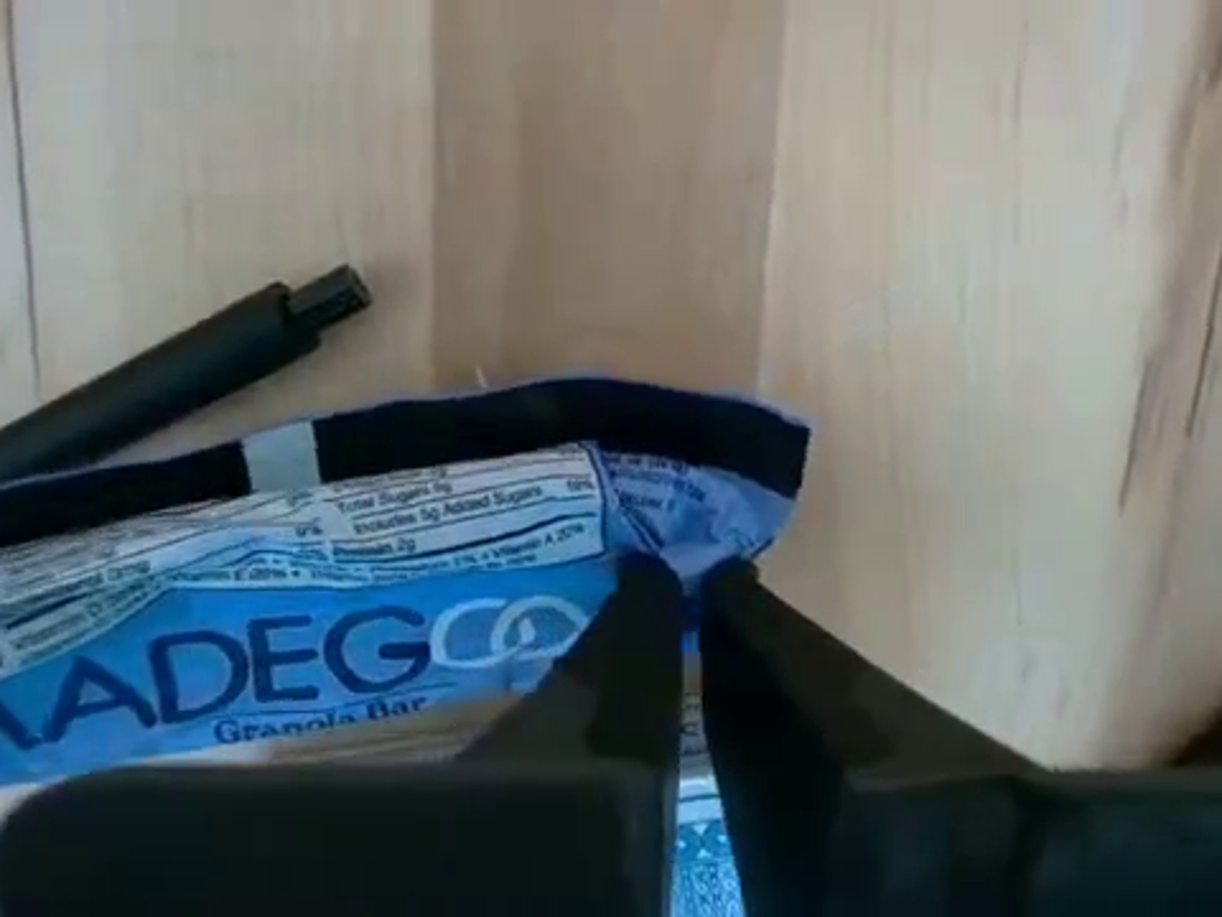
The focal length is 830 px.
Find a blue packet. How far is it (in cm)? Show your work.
Position in the image: (332, 574)
Endpoints: (267, 434), (327, 729)
Size in pixels = √((327 − 267)² + (729 − 434)²) = 301 px
Real size ≈ 3.8 cm
Depth = focal length × real size ÷ size in pixels = 830 × 3.8 ÷ 301 = 10.5 cm
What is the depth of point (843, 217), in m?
0.11
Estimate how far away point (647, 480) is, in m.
0.10
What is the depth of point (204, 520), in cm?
10.0
